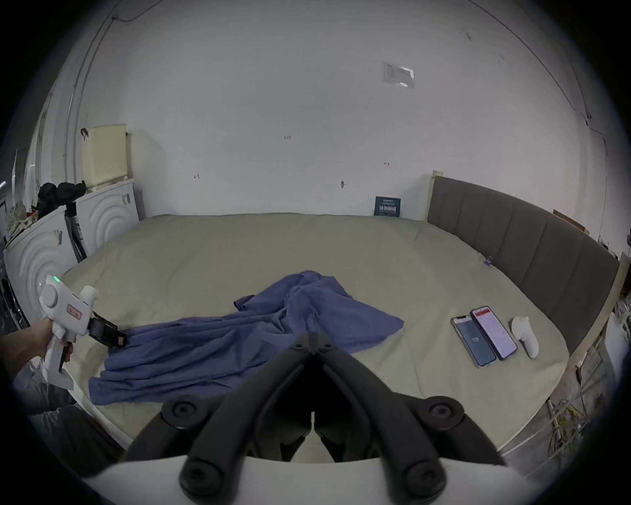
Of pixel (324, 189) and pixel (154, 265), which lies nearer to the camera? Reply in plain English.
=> Pixel (154, 265), by the look of it.
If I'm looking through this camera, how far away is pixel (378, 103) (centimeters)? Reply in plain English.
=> Roughly 84.8 cm from the viewpoint.
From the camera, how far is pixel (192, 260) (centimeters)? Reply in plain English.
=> 54.7 cm or so.
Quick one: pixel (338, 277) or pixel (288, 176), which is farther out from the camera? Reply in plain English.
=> Pixel (288, 176), it's more distant.
